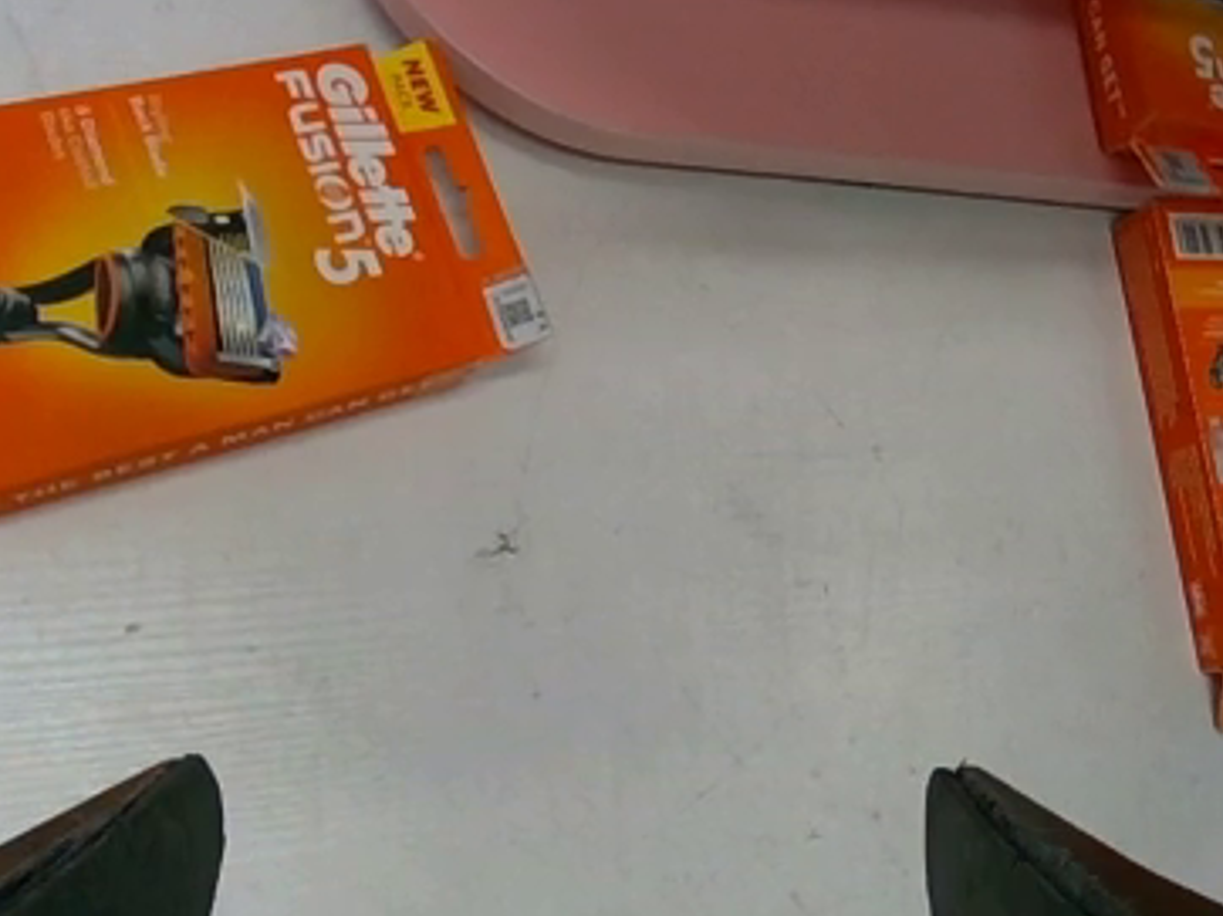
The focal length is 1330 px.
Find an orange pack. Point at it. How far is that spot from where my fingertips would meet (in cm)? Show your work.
Where the fingertips would meet: pixel (576, 787), depth ≈ 14.9 cm
Orange pack: pixel (32, 299), depth ≈ 34.0 cm
Ahead = object depth - fingertip depth = 34.0 - 14.9 = 19.1 cm
Right of the fingertips ≈ -14.7 cm
Down from the fingertips ≈ -10.3 cm
Distance = √(ahead² + right² + down²) = √(19.1² + (-14.7)² + (-10.3)²) = 26.2 cm
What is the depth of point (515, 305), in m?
0.391
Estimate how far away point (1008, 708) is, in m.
0.455
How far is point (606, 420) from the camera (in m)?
0.419
